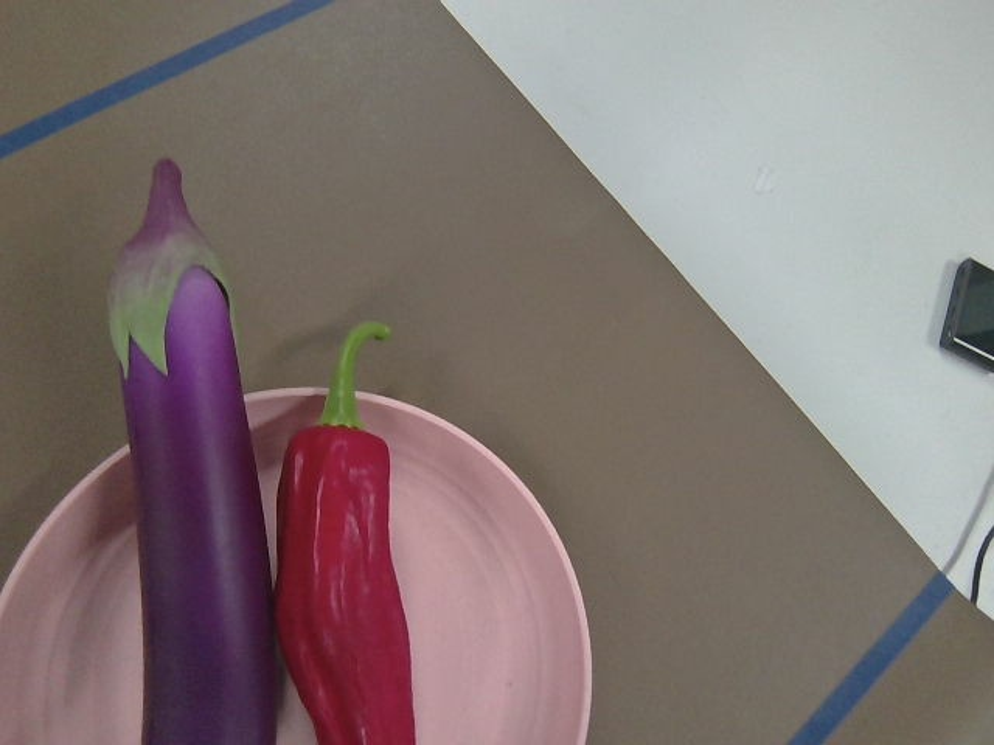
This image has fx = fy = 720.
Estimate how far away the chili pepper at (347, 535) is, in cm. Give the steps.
Physical size ≈ 3.7 cm
Opposite edges: (277, 541), (389, 533)
Size in pixels = √((389 - 277)² + (541 - 533)²) = 112 px
Distance from the camera = focal length × physical size / size in pixels = 720 × 3.7 / 112 = 23.8 cm
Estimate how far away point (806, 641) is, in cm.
31.1
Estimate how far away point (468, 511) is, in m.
0.286
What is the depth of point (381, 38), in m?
0.358
